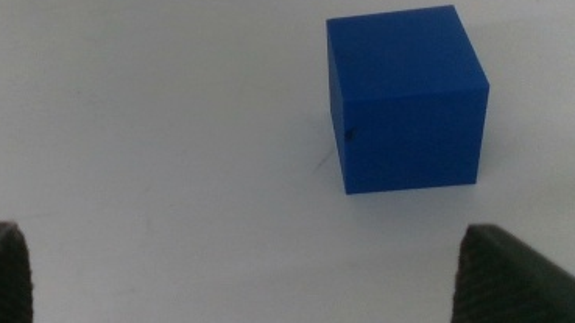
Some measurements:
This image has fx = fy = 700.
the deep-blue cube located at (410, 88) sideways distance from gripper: right: 6 cm
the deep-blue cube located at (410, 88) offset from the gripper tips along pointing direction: 13 cm
